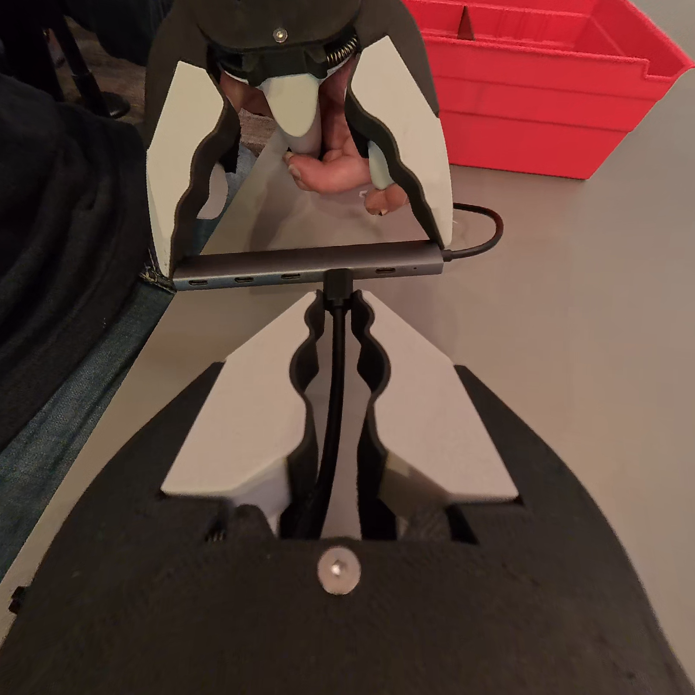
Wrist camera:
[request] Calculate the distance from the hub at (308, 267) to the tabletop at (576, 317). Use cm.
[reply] About 21.0 cm apart.
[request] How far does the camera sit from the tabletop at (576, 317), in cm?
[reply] That's 25.9 cm.
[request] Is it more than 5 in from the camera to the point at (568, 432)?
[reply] Yes
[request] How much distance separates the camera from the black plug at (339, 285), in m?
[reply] 0.143 m or so.
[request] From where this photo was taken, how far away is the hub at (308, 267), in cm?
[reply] 15.7 cm, roughly.
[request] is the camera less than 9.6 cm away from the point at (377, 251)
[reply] No
